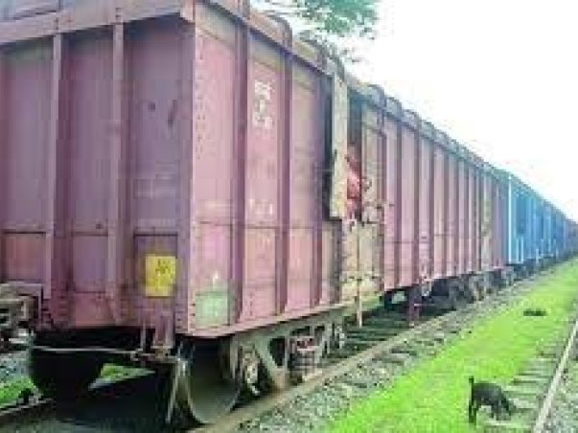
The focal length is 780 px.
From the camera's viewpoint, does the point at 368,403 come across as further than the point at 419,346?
No

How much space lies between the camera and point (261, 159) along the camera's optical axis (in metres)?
6.58

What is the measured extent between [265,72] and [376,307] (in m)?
10.4

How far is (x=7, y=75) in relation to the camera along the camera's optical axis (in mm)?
6416

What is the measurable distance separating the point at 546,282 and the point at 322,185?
22.5 meters

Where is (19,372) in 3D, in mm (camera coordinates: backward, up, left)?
(-9144, -1830, 3164)

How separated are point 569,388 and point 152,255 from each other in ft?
17.7

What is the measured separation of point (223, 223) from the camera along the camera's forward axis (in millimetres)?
5903

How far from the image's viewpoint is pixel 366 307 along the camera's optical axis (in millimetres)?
15379

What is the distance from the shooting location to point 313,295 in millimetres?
7700

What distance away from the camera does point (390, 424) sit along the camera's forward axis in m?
6.74

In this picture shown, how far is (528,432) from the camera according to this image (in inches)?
260

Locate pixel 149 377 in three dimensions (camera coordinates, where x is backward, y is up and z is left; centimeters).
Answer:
(-869, -180, 156)

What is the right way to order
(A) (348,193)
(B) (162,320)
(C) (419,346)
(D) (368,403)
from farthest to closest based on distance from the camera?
1. (C) (419,346)
2. (A) (348,193)
3. (D) (368,403)
4. (B) (162,320)

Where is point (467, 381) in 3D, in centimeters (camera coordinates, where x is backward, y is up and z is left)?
(-869, -183, -197)

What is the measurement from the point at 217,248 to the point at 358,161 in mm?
3833

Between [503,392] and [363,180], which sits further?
[363,180]

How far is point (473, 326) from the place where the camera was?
13.8m

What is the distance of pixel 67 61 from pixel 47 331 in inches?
87.1

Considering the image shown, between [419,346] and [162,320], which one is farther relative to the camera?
[419,346]

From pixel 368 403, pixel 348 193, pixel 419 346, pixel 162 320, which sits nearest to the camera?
pixel 162 320

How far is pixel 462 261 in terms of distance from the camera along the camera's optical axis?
642 inches

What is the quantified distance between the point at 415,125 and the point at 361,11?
11277mm
